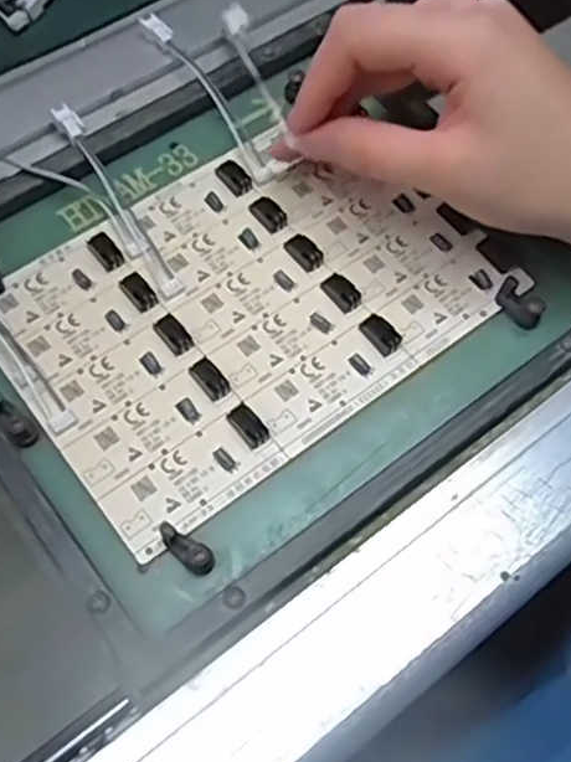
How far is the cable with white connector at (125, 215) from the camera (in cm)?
32.1
